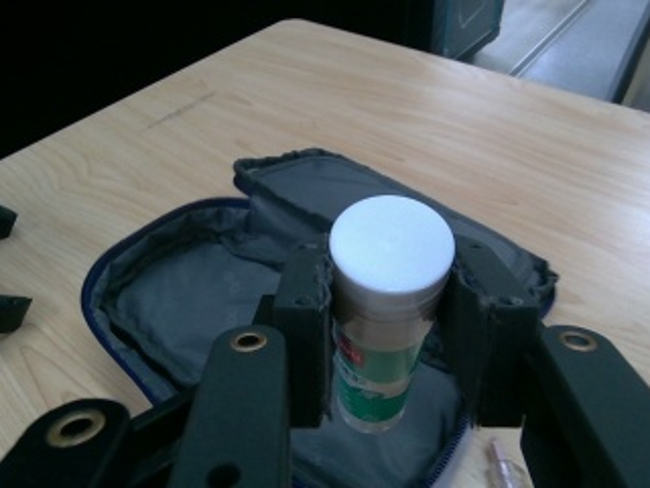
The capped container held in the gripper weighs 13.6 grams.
### Which one's further back, pixel (399, 62) or pixel (565, 358)? Format: JSON
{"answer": "pixel (399, 62)"}

### Which is the more distant of pixel (346, 145) and pixel (354, 74)? Format: JSON
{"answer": "pixel (354, 74)"}

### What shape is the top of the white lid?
Round

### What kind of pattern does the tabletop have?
Light wood grain

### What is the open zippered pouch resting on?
The open pouch is resting on the table.

### Would you say pixel (484, 45) is behind the green-and-red label @ (376, 364), depth-wise, from the camera's view? Format: JSON
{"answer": true}

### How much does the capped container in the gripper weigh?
13.6 grams

